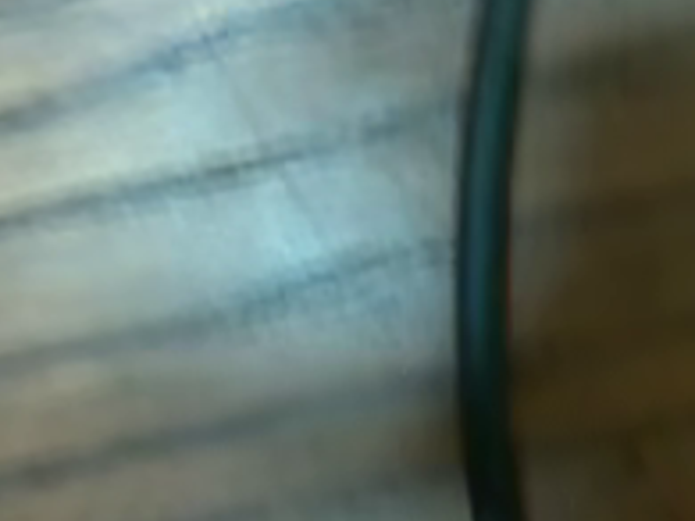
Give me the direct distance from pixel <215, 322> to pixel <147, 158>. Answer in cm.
1.5 cm
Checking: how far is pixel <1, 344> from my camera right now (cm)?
10.0 cm
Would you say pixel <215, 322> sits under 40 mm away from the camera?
no
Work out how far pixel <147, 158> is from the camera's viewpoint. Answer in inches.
3.8 in
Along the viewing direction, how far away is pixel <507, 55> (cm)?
9.1 cm
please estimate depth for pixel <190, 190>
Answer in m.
0.096 m
